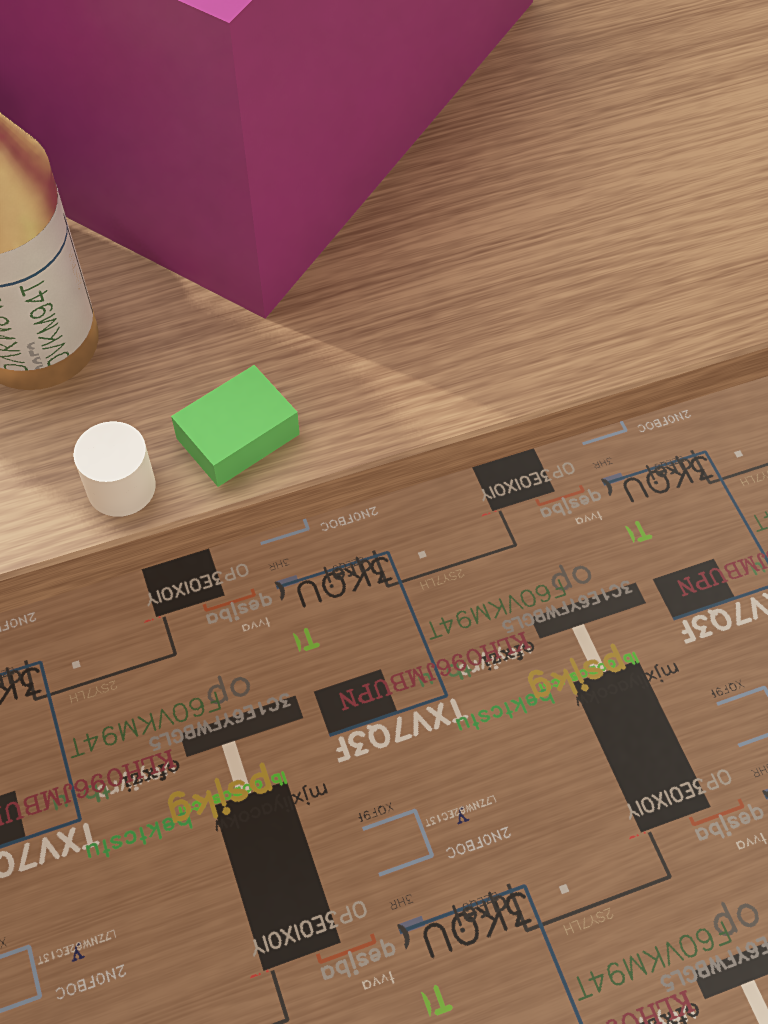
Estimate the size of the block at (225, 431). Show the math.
True size ≈ 4.7 cm
Endpoints: (190, 454), (281, 395)
Size in pixels = √((281 − 190)² + (454 − 395)²) = 108 px
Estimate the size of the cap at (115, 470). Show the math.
True size ≈ 4.1 cm
Endpoints: (100, 423), (130, 514)
Size in pixels = √((130 − 100)² + (514 − 423)²) = 96 px
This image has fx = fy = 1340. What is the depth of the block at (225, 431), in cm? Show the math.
Distance = focal length × true size ÷ size in pixels = 1340 × 4.7 ÷ 108 = 58.3 cm
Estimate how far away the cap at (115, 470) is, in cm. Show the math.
Distance = focal length × true size ÷ size in pixels = 1340 × 4.1 ÷ 96 = 57.2 cm
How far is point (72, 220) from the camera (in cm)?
65.9
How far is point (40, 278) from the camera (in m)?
0.552
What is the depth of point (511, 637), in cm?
140.4
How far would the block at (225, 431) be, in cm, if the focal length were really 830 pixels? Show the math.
Distance = focal length × true size ÷ size in pixels = 830 × 4.7 ÷ 108 = 36.1 cm
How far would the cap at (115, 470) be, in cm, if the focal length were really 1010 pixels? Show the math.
Distance = focal length × true size ÷ size in pixels = 1010 × 4.1 ÷ 96 = 43.1 cm
